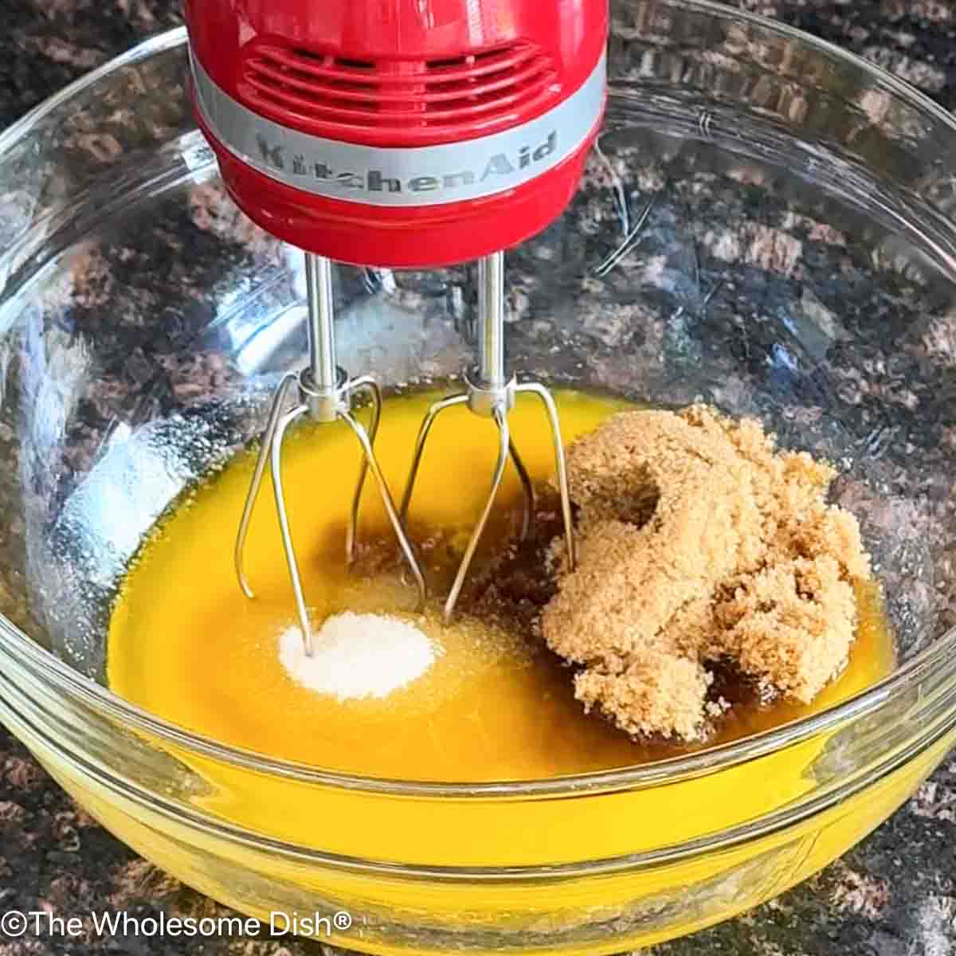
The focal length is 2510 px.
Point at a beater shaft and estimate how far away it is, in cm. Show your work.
Location: (320, 406)
Opposite edges: (309, 653), (320, 257)
Span in pixels = √((320 − 309)² + (653 − 257)²) = 396 px
Physical span ≈ 9.3 cm
Depth = focal length × physical span / span in pixels = 2510 × 9.3 / 396 = 58.9 cm
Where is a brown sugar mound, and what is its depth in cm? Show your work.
Location: (699, 569)
Opposite edges: (630, 732), (759, 425)
Span in pixels = √((759 − 630)² + (732 − 425)²) = 333 px
Physical span ≈ 8.2 cm
Depth = focal length × physical span / span in pixels = 2510 × 8.2 / 333 = 61.8 cm
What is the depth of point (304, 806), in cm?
50.7
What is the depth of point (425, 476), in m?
0.672
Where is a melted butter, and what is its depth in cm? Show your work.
Location: (475, 668)
Opposite edges: (119, 593), (888, 668)
Span in pixels = √((888 − 119)² + (668 − 593)²) = 773 px
Physical span ≈ 19.3 cm
Depth = focal length × physical span / span in pixels = 2510 × 19.3 / 773 = 62.7 cm
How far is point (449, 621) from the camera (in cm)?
63.2
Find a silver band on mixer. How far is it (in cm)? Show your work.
Location: (405, 162)
Opposite edges: (215, 135), (577, 150)
Span in pixels = √((577 − 215)² + (150 − 135)²) = 362 px
Physical span ≈ 7.2 cm
Depth = focal length × physical span / span in pixels = 2510 × 7.2 / 362 = 49.9 cm
